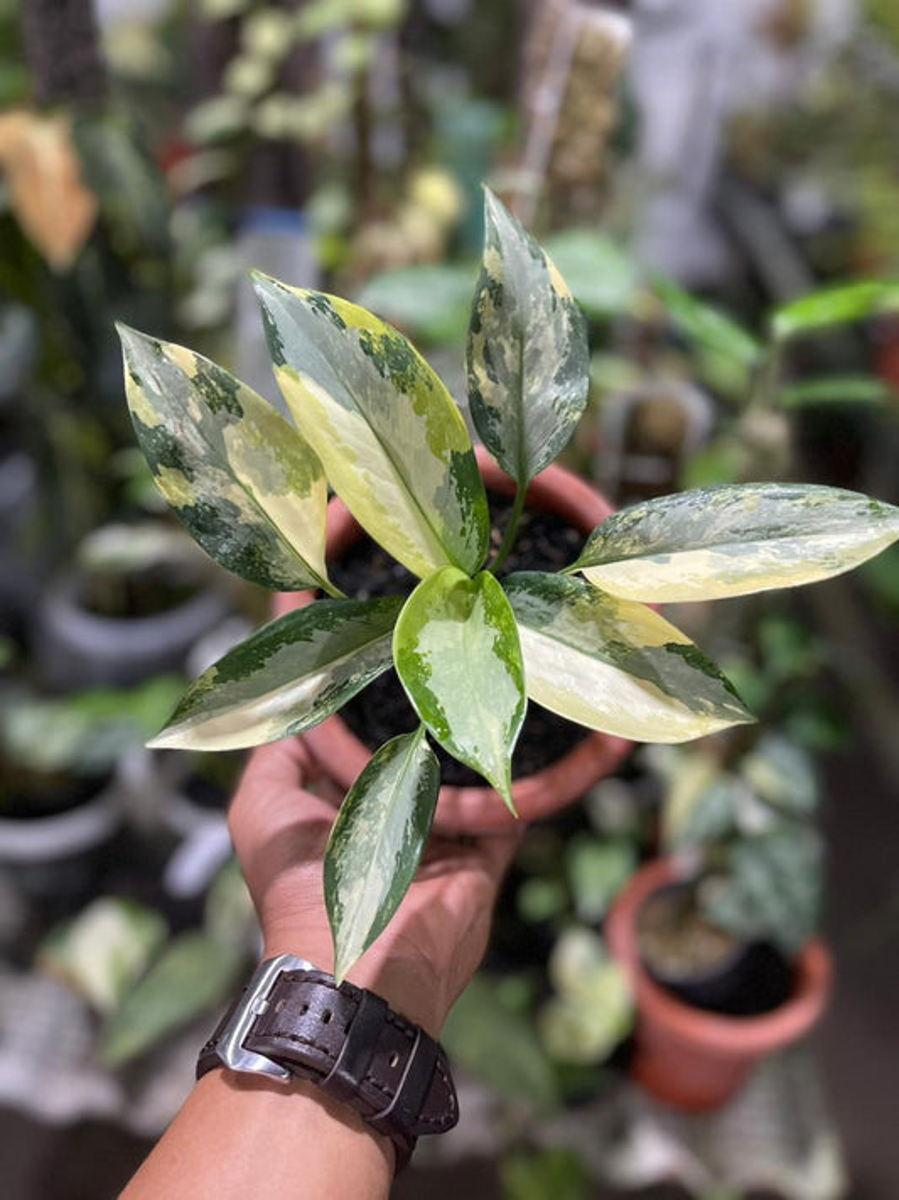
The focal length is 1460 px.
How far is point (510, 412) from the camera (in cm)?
38.7
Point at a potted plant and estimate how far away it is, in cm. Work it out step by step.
Pixel: (724, 924)
Edges: (694, 1109), (764, 735)
Apparent size = √((764 − 694)² + (1109 − 735)²) = 380 px
Physical size ≈ 17.6 cm
Depth = focal length × physical size ÷ apparent size = 1460 × 17.6 ÷ 380 = 67.6 cm
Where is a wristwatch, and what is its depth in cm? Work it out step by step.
Pixel: (336, 1048)
Edges: (238, 1001), (457, 1109)
Apparent size = √((457 − 238)² + (1109 − 1001)²) = 244 px
Physical size ≈ 6.3 cm
Depth = focal length × physical size ÷ apparent size = 1460 × 6.3 ÷ 244 = 37.7 cm
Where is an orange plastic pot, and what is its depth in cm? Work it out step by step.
Pixel: (532, 787)
Edges: (471, 831), (495, 463)
Apparent size = √((495 − 471)² + (831 − 463)²) = 369 px
Physical size ≈ 10.7 cm
Depth = focal length × physical size ÷ apparent size = 1460 × 10.7 ÷ 369 = 42.3 cm
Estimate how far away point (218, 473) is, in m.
0.380
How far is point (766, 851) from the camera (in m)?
0.644
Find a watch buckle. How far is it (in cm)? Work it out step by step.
Pixel: (250, 1013)
Edges: (240, 1070), (280, 954)
Apparent size = √((280 − 240)² + (1070 − 954)²) = 123 px
Physical size ≈ 3.2 cm
Depth = focal length × physical size ÷ apparent size = 1460 × 3.2 ÷ 123 = 38.0 cm
